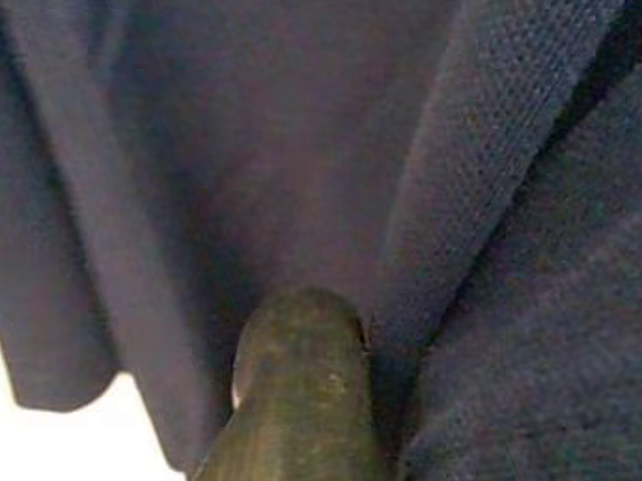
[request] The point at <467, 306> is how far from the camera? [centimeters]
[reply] Around 7.5 centimeters.
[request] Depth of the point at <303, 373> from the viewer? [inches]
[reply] 2.8 inches from the camera.
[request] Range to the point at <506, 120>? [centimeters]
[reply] Estimated at 6.6 centimeters.
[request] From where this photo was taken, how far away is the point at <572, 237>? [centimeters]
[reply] 6.5 centimeters.
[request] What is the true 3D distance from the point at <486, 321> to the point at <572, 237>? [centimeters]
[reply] 1.1 centimeters
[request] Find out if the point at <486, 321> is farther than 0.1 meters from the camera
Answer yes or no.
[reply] no
